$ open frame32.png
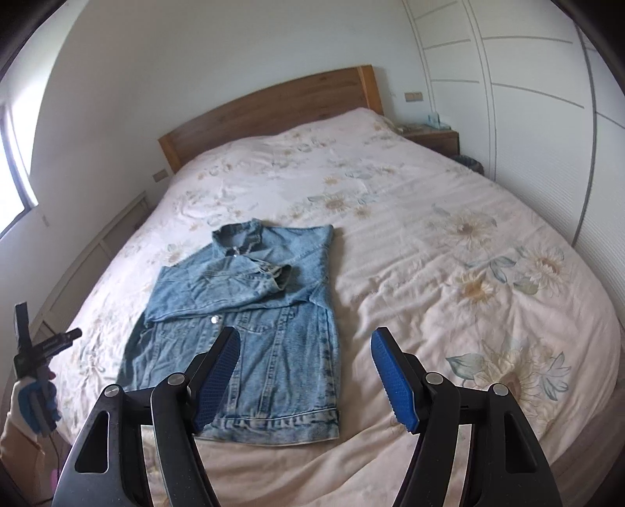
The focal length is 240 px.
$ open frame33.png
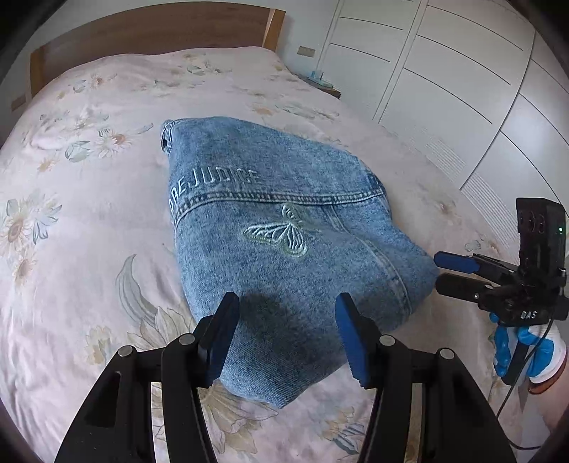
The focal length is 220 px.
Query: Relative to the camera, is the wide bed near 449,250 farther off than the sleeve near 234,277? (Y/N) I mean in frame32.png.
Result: N
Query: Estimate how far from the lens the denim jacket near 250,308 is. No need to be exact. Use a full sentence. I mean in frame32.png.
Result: The photo places the denim jacket near 250,308 at a depth of 18 inches.
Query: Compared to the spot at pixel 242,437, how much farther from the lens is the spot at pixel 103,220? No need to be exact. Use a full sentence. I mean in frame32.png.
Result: Relative to the camera, the spot at pixel 103,220 is deeper than the spot at pixel 242,437 by 43 inches.
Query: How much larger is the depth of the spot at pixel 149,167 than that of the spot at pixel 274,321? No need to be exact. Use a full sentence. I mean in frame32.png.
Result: Compared with the spot at pixel 274,321, the spot at pixel 149,167 is farther from the lens by 52 inches.
